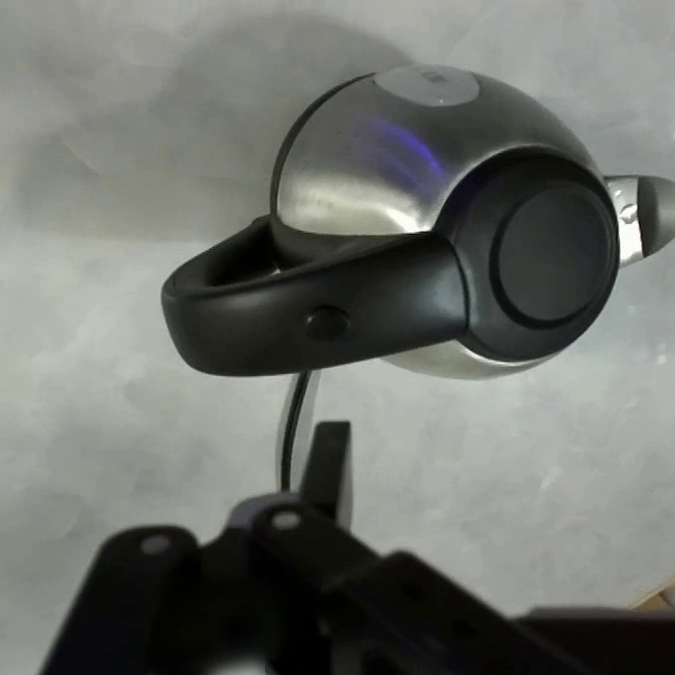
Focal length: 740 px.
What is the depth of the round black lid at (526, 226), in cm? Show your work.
Actual span: about 8.2 cm
Endpoints: (511, 153), (553, 353)
Apparent span = sqrt((553 - 511)^2 + (353 - 153)^2) = 204 px
Depth = focal length * actual span / apparent span = 740 * 8.2 / 204 = 29.7 cm
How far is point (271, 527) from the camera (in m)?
0.113
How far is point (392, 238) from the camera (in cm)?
27.6
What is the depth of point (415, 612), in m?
0.087
